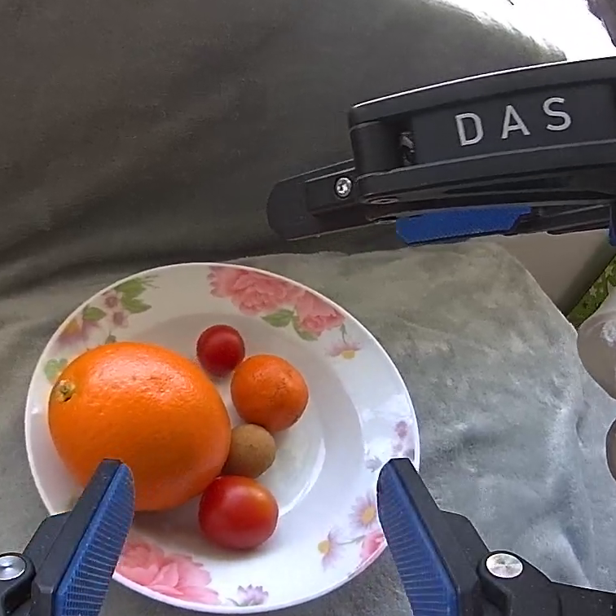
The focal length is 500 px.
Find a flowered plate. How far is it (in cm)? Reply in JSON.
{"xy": [358, 420], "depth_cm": 24.6}
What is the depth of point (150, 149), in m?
0.26
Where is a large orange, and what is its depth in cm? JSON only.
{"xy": [141, 406], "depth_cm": 16.5}
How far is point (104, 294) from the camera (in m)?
0.24
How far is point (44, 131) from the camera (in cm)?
22.7
